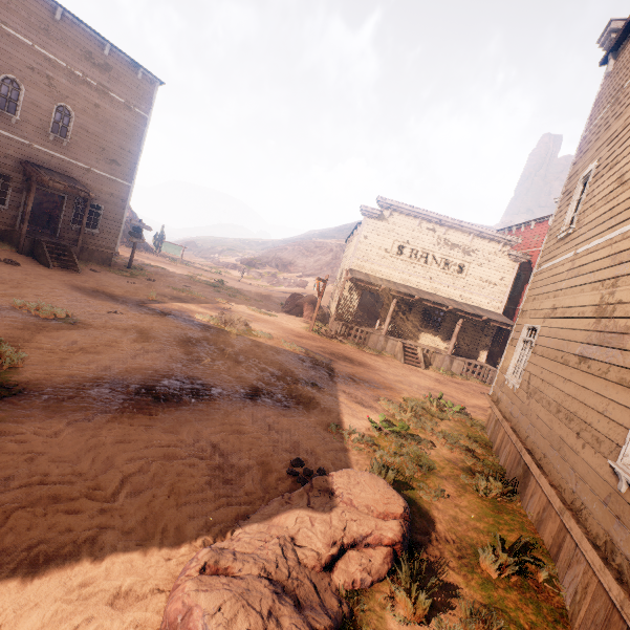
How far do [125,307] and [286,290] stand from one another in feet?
102

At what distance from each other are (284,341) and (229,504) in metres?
9.97

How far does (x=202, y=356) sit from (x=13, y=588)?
6702 millimetres

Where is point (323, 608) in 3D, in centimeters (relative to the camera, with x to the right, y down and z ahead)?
(7, 254, 296)

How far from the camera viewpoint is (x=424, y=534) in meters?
4.63

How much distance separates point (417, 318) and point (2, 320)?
19571 millimetres

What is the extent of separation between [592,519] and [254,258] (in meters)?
59.9

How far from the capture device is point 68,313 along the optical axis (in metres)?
8.77

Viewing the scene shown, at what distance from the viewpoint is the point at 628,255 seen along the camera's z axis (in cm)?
501

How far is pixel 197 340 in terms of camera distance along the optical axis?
10340mm

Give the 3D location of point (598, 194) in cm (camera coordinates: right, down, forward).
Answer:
(591, -253, 709)

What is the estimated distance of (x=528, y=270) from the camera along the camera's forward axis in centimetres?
2235

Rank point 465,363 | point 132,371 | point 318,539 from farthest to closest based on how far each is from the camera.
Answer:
point 465,363
point 132,371
point 318,539

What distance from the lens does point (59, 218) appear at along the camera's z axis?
16876mm

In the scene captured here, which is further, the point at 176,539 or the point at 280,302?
the point at 280,302

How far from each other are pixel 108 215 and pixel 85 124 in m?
4.55

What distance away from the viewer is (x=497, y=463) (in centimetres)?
764

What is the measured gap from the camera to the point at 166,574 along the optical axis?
2946 millimetres

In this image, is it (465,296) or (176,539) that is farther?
(465,296)

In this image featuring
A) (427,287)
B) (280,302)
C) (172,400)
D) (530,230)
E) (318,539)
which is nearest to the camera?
(318,539)

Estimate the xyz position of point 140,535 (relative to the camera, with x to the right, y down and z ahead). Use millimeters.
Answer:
(-1696, 2141, 3270)

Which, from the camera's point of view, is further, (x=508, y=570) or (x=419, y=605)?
(x=508, y=570)

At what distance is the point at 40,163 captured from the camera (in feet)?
51.1
